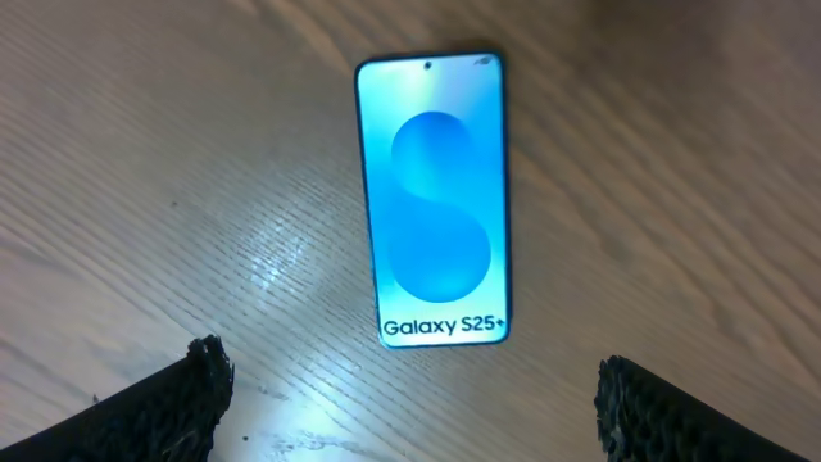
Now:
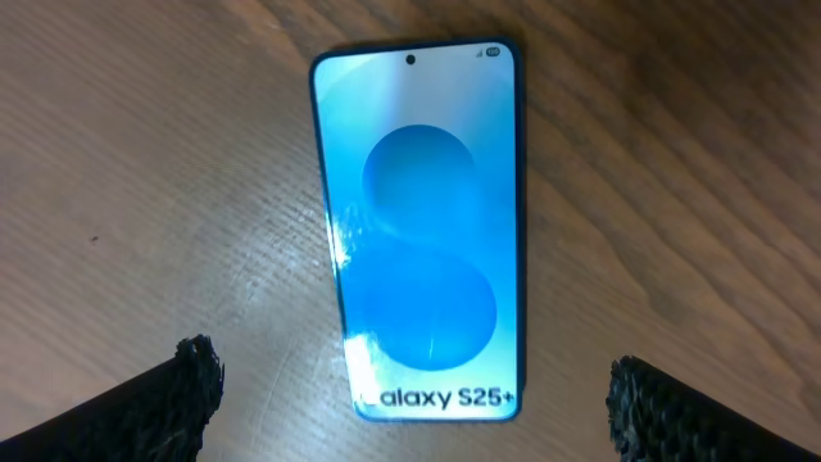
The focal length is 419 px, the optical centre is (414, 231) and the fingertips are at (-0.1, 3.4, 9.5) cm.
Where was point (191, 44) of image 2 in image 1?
[267, 55]
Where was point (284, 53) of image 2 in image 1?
[334, 60]
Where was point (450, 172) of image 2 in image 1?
[455, 146]
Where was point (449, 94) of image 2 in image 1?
[455, 89]
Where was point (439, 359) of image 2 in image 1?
[445, 293]
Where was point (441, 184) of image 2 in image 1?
[449, 155]
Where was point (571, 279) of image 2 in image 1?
[544, 228]
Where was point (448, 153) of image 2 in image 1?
[452, 132]
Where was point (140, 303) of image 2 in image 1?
[205, 257]
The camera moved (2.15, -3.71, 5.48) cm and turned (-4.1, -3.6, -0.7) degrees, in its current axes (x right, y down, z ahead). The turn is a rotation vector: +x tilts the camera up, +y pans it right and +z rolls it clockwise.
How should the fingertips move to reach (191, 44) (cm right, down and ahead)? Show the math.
Same point in image 1: (267, 55)
Lens distortion: small
Corrected for the turn = (267, 55) rotated by (4.1, 3.6, 0.7) degrees = (294, 21)
Shift in x = 294 - 191 = 103 px
Pixels from centre = 294 - 414 = -120 px
Depth = (focal length · move right - pixels from centre · move ahead) / shift = (419 · 2.15 - (-120) · 5.48) / 103 = (900.85 - (-657.6)) / 103 = 1558.45 / 103 = 15.1 cm
Right of the camera ≈ -8.1 cm
Down from the camera ≈ -6.9 cm
From the fingertips = (right, down, depth) - fingertips = (-8.1, -6.9, 15.1) - (-0.1, 3.4, 9.5) = (-8.0, -10.3, 5.6) cm
Between the fingers? no
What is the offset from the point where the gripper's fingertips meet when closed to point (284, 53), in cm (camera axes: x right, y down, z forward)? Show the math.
Same point in image 1: (334, 60)
Lens distortion: small
Corrected for the turn = (334, 60) rotated by (4.1, 3.6, 0.7) degrees = (361, 25)
Shift in x = 361 - 284 = 77 px
Pixels from centre = 361 - 414 = -53 px
Depth = (focal length · move right - pixels from centre · move ahead) / shift = (419 · 2.15 - (-53) · 5.48) / 77 = (900.85 - (-290.44)) / 77 = 1191.29 / 77 = 15.5 cm
Right of the camera = (x - centre x) · depth / focal length = (284 - 414) · 15.5 / 419 = -4.8 cm
Down from the camera = (y - centre y) · depth / focal length = (53 - 231) · 15.5 / 419 = -6.6 cm
From the fingertips = (right, down, depth) - fingertips = (-4.8, -6.6, 15.5) - (-0.1, 3.4, 9.5) = (-4.7, -10.0, 6.0) cm
Between the fingers? no
